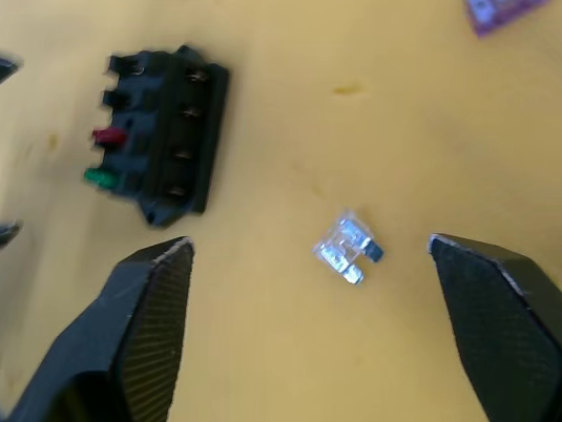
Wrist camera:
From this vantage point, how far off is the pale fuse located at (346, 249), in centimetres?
around 13.3 centimetres

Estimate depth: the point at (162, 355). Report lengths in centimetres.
around 7.3 centimetres

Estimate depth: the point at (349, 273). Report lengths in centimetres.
around 13.0 centimetres

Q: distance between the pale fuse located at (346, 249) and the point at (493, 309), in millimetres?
around 61 millimetres

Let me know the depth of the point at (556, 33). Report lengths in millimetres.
around 105 millimetres

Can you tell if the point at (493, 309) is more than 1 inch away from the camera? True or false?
true

